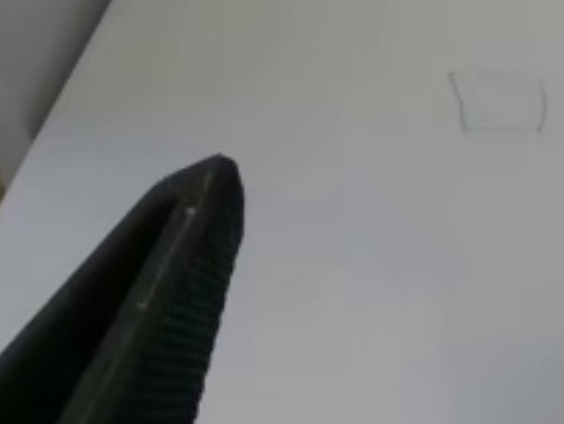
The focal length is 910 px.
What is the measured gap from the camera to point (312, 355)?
37.8 centimetres

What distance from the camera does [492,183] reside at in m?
0.429

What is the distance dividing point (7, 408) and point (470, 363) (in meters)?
0.289

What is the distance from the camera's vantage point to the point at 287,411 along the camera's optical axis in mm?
361

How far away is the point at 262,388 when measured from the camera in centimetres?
37.1

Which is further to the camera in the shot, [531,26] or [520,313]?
[531,26]

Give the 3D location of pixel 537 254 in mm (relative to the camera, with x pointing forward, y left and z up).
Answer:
(393, -114, -19)

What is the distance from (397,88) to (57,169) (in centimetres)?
17.7

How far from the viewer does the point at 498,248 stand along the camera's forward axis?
39.9cm

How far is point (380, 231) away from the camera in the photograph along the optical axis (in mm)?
420

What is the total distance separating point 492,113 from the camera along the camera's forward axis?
0.466 m

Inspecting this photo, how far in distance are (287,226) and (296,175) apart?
3.4 cm

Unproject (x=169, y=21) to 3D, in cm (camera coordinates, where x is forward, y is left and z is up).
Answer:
(57.7, 6.3, 11.5)

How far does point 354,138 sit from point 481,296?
0.123m

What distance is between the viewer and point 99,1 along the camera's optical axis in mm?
611

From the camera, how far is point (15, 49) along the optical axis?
52.3 centimetres

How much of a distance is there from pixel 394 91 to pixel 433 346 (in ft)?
0.568

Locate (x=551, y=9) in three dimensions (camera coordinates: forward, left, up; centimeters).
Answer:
(52.5, -16.0, 12.2)
